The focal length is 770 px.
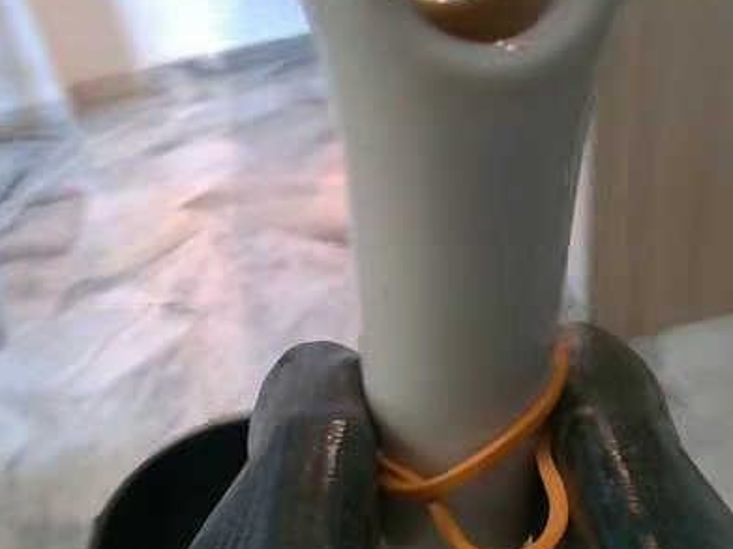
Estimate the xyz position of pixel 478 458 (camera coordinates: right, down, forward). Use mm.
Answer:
(11, 18, 74)

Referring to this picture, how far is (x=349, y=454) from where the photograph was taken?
0.230 feet

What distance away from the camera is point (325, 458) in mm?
69

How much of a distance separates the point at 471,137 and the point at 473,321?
17 mm

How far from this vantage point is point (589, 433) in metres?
0.070

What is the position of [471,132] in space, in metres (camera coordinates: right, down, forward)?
(0.008, -0.011, 0.060)

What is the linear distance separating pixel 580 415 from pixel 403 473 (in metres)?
0.019

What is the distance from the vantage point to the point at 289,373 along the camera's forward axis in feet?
0.288

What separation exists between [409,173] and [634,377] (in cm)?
3.5

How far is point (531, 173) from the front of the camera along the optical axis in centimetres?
6.3

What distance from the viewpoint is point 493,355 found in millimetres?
70

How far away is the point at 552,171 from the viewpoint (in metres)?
0.064

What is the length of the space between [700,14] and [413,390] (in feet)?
3.550

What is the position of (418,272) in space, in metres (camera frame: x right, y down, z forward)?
(0.005, 0.000, 0.067)

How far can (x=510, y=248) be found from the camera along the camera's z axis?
6.5 cm

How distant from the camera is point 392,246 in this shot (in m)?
0.067
